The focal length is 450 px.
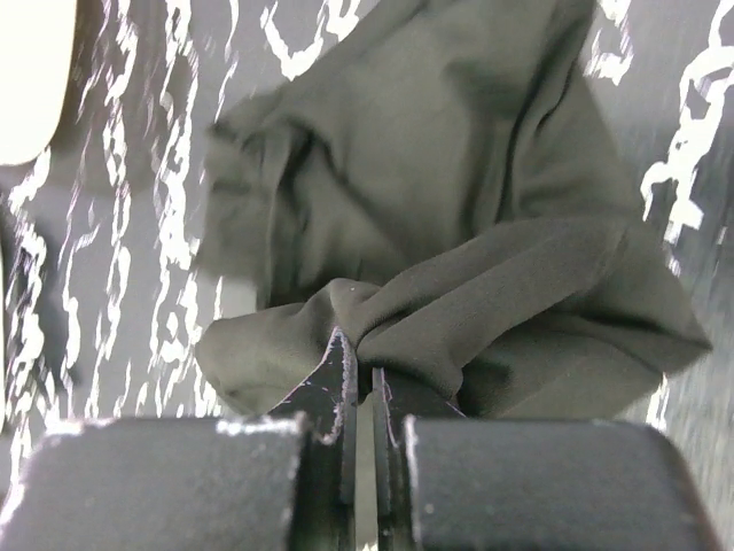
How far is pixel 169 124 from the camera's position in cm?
32.8

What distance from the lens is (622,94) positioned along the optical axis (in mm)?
225

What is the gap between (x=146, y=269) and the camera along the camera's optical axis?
13.48 inches

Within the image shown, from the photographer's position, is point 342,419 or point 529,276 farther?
point 529,276

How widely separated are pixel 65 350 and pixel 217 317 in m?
0.165

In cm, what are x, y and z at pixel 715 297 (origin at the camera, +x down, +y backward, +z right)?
(0.8, -21.5, 16.7)

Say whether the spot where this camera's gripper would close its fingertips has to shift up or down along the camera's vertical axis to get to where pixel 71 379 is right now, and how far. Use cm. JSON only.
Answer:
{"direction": "down", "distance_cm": 6.5}

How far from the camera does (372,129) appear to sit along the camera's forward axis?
25.5 centimetres

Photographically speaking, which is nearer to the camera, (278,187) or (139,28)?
(278,187)

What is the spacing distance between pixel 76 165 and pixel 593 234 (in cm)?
38.8

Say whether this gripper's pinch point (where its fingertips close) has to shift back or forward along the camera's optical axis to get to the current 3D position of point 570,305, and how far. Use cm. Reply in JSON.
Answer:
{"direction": "forward", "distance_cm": 3.9}

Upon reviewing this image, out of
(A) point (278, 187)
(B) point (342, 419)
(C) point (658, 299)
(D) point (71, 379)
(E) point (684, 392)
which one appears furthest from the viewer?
(D) point (71, 379)

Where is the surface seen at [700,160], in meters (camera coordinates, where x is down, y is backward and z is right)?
(-0.058, -0.215, 0.159)

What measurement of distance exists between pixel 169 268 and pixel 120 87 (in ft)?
0.477

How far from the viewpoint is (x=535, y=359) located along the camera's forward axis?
177mm

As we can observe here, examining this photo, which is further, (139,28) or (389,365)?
(139,28)

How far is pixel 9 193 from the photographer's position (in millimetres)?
395

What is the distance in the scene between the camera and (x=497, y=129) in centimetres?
23.4

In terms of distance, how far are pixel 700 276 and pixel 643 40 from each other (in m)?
0.119

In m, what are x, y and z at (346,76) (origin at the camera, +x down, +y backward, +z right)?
(-0.118, -0.259, -0.014)

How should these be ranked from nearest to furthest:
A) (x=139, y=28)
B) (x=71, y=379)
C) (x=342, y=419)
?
(x=342, y=419) < (x=139, y=28) < (x=71, y=379)

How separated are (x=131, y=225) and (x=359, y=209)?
200 mm

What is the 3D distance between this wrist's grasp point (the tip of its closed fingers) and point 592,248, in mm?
91

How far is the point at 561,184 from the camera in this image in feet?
0.729

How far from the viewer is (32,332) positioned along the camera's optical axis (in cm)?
39.4

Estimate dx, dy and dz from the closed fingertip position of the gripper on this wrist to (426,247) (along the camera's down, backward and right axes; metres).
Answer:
(-0.037, -0.096, 0.031)

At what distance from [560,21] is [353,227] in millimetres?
149
